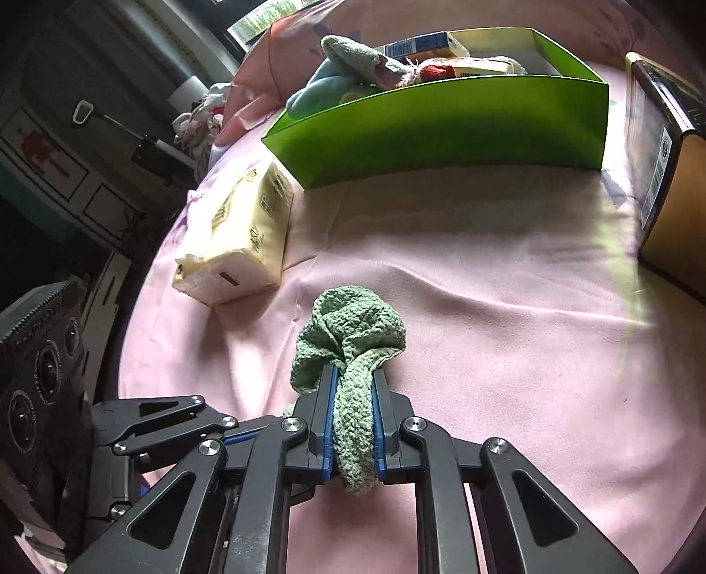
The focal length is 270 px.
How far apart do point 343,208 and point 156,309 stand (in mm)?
280

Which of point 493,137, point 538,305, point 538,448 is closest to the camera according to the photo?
point 538,448

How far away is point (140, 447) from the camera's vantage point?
0.085 metres

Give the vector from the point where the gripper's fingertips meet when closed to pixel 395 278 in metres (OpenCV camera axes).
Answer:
(0.024, -0.050, 0.022)

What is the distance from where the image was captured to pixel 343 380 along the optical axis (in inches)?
4.08

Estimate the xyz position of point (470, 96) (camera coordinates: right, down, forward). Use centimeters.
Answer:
(7.3, -12.5, 11.8)

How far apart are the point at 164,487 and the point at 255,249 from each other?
0.158m

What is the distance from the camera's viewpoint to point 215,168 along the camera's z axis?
17.12 inches

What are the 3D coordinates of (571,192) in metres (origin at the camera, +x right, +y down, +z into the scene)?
(0.142, -0.071, 0.122)

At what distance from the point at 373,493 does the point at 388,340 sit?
7.3cm

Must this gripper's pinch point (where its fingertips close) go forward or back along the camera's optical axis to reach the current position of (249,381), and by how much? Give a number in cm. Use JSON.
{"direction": "forward", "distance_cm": 3.7}

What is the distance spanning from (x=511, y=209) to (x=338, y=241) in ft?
0.395

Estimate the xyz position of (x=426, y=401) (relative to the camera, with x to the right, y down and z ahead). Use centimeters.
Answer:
(3.5, 4.5, 11.6)

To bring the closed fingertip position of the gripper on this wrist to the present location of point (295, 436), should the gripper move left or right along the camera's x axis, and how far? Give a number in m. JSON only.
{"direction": "left", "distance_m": 0.018}

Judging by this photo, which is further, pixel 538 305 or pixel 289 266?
pixel 289 266

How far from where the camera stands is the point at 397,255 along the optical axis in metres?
0.161

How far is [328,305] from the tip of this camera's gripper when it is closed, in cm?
3.7

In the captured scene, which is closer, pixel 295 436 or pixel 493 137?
pixel 295 436

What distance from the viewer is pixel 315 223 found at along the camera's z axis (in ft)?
0.708

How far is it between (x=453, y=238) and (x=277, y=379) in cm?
13.6

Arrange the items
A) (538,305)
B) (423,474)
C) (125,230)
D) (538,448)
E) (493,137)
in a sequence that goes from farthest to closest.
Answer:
1. (125,230)
2. (493,137)
3. (538,305)
4. (538,448)
5. (423,474)

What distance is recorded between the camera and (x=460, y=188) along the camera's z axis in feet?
0.539

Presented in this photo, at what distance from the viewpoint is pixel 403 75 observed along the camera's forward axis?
0.153 metres

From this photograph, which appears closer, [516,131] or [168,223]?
[516,131]

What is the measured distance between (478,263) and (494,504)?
0.117 meters

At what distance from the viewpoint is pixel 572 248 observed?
4.33 inches

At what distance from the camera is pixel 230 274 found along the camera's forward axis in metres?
0.186
